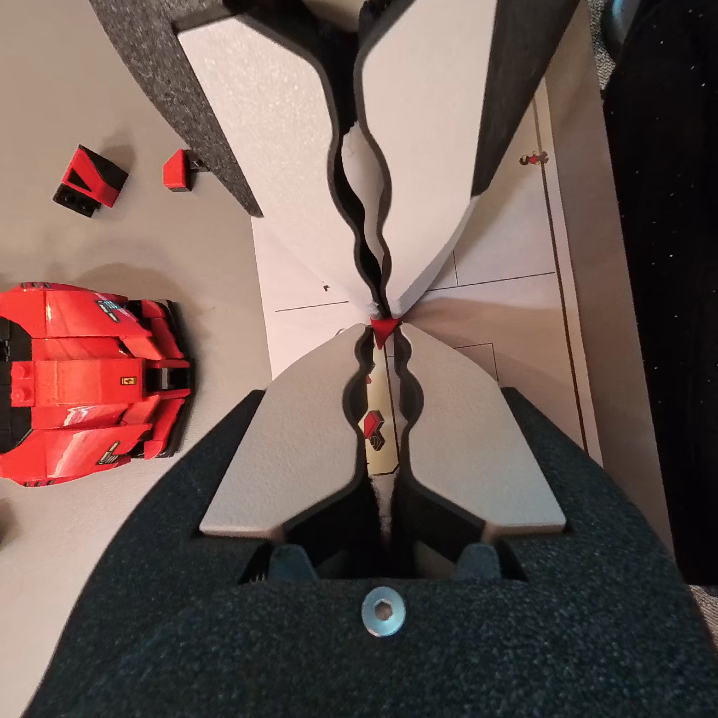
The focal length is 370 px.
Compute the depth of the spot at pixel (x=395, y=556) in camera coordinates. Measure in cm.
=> Its depth is about 14.9 cm.
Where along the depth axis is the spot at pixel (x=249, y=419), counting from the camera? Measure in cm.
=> Looks like 8.9 cm.
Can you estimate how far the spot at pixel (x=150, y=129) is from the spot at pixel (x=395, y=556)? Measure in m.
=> ~0.204 m
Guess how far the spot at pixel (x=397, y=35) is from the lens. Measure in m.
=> The spot at pixel (x=397, y=35) sits about 0.071 m away.
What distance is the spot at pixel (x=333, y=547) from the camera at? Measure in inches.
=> 3.0 in from the camera.
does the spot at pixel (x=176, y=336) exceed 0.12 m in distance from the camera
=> Yes
